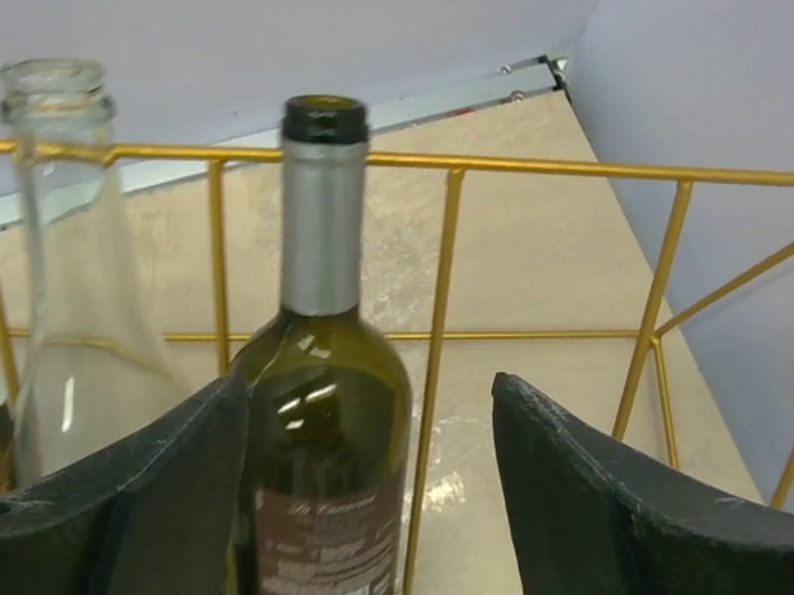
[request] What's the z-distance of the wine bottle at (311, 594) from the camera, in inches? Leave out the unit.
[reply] 10.0
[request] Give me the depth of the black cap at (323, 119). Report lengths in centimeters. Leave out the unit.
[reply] 19.6
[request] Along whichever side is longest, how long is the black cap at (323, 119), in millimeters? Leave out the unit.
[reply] 26
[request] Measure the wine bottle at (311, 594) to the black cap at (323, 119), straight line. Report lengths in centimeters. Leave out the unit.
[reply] 17.8
